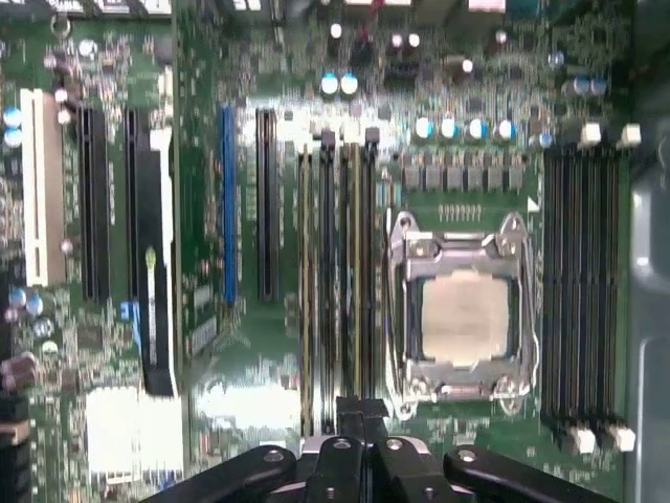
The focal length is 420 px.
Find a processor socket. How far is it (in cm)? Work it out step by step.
Pixel: (462, 324)
Endpoints: (462, 233), (462, 399)
Apparent size = 399 - 233 = 166 px
Real size ≈ 8.3 cm
Distance = focal length * real size / apparent size = 420 * 8.3 / 166 = 21.0 cm
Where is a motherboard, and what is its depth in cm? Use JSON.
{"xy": [277, 209], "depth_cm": 20.2}
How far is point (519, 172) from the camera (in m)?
0.202
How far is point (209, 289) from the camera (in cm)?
16.5
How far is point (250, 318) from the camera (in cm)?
20.4
